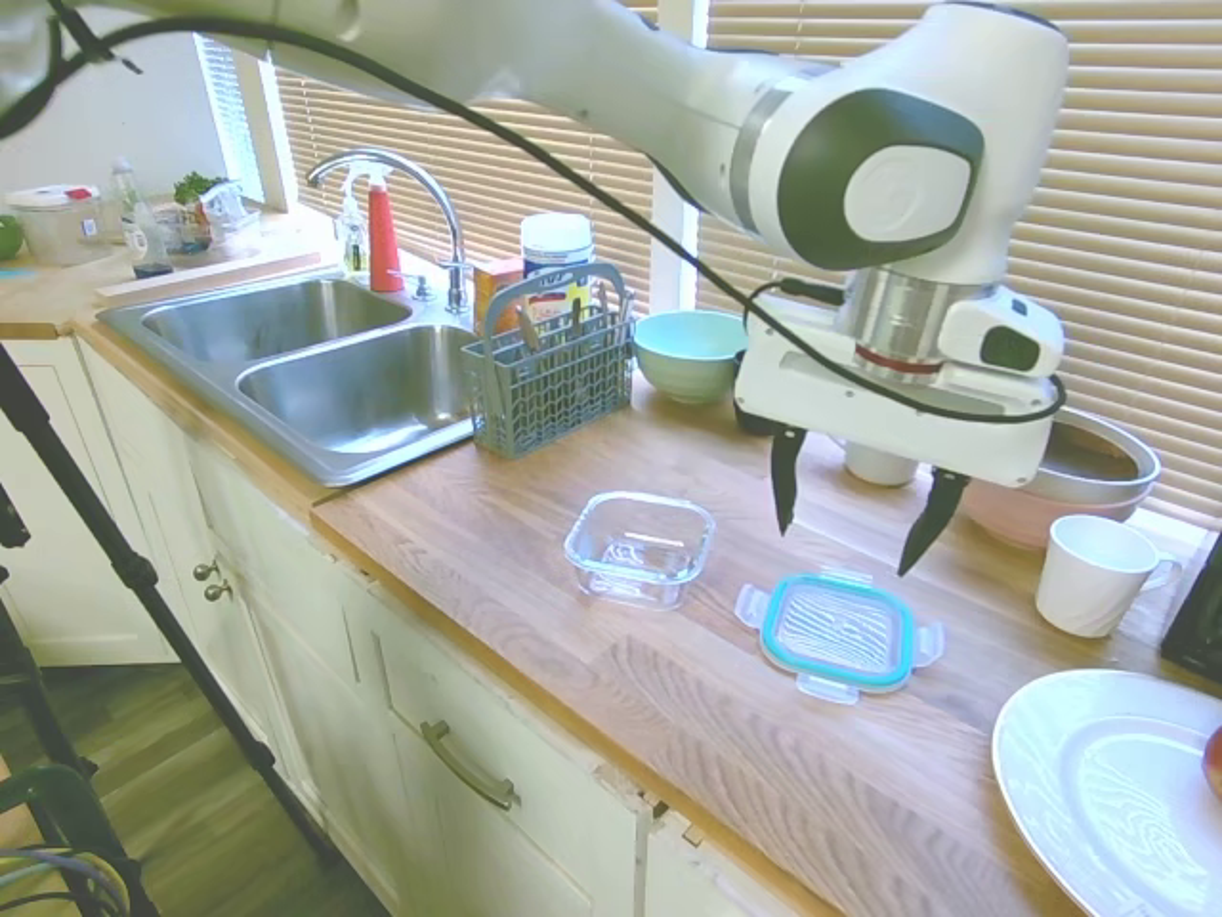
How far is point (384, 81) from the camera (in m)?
0.27
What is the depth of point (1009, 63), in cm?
35.5
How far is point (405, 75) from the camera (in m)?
0.27
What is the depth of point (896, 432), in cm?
48.5
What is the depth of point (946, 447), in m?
0.47
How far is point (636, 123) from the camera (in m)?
0.42
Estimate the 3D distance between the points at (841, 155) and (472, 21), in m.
0.17
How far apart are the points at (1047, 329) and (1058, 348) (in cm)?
1.7
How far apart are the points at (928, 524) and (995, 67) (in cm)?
28.2
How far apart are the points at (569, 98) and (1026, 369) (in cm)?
29.3
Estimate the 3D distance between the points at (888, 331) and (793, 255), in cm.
9.4
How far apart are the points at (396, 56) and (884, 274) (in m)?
0.29
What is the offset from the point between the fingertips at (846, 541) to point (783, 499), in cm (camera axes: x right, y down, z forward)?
-4.8, -3.2, -0.4
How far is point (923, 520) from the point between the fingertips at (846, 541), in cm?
6.4
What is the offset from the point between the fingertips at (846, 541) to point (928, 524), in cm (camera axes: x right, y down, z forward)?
4.1, -1.7, -4.9
